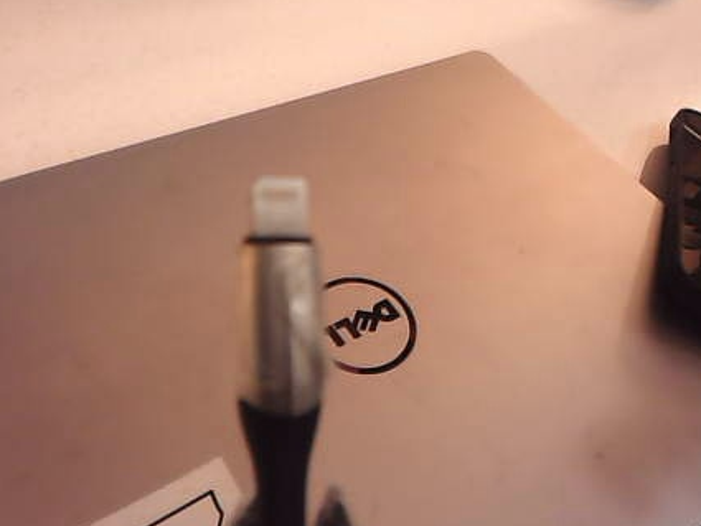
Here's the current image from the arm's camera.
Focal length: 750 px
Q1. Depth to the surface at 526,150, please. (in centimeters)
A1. 34.1 cm.

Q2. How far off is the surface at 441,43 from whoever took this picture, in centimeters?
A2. 42.1 cm.

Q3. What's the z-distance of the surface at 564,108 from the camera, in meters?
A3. 0.403 m.

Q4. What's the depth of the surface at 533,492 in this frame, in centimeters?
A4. 23.5 cm.

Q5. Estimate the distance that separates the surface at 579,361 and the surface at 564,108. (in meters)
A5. 0.183 m.

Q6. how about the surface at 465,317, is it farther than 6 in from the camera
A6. Yes.

